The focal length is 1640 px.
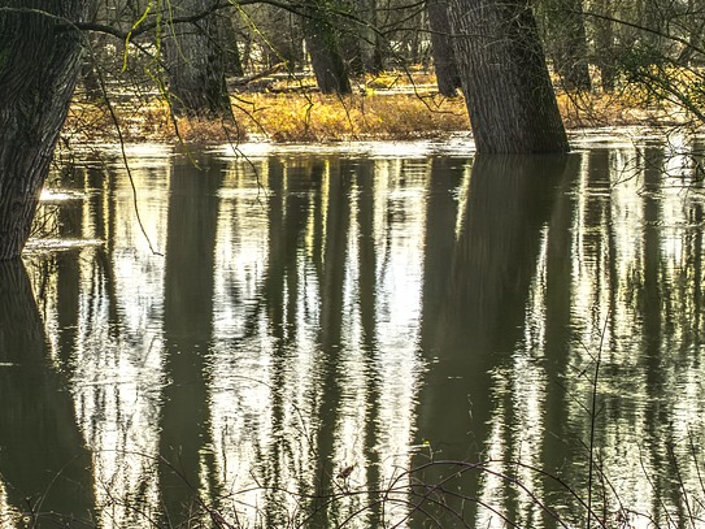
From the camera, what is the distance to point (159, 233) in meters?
16.0

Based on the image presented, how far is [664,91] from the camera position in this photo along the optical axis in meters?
16.1

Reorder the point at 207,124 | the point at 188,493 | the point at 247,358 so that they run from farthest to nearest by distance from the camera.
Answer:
the point at 207,124, the point at 247,358, the point at 188,493

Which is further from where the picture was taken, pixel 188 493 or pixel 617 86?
pixel 617 86

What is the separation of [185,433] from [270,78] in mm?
24656

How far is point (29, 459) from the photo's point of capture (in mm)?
7555

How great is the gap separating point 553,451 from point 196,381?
2386mm

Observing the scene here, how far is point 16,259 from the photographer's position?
1398 cm

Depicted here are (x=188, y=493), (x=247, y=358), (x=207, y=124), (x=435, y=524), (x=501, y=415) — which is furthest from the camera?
(x=207, y=124)

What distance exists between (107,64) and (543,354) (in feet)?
18.9

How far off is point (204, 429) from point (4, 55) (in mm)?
5875

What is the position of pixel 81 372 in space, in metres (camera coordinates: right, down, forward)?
(-1.58, 0.63, 9.49)

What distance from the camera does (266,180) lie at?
71.4 ft

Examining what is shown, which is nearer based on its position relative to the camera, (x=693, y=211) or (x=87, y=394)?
(x=87, y=394)

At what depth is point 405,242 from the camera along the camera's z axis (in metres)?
15.0

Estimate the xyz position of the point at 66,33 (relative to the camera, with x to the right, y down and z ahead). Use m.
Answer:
(-2.24, -1.82, 12.81)

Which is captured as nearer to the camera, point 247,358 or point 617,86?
point 247,358

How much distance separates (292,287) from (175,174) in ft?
33.8

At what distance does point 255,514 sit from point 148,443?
5.14 feet

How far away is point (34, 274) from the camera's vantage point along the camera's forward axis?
13279 millimetres

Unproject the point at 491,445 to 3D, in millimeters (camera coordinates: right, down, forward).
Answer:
(643, 839, 7686)

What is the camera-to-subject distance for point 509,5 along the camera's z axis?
19862 mm

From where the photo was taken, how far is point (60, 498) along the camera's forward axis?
6881 millimetres
